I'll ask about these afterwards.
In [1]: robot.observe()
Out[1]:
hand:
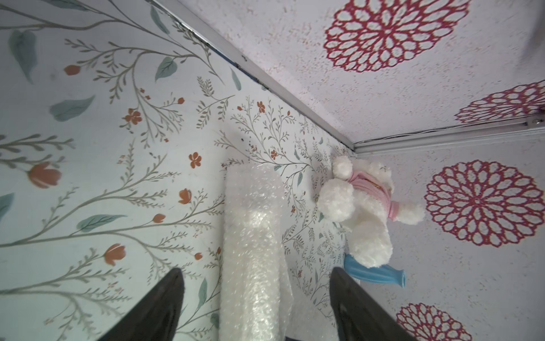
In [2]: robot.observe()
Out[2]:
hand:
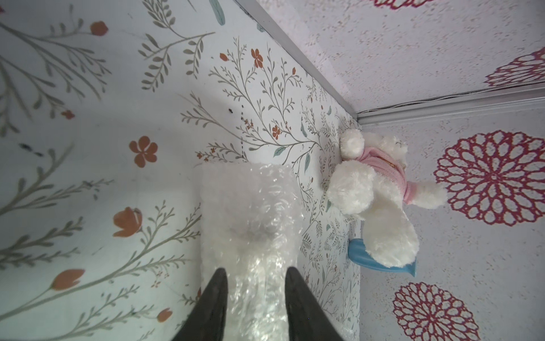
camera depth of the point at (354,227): 48.8 centimetres
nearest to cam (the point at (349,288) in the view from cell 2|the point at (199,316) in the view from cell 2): the point at (199,316) in the view from cell 2
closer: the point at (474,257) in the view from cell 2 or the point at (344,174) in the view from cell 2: the point at (344,174) in the view from cell 2
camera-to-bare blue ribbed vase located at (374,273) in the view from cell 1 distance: 46.4 centimetres
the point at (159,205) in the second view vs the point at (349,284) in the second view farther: the point at (349,284) in the second view
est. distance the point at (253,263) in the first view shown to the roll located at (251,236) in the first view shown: 2.6 centimetres
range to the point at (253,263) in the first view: 19.6 centimetres
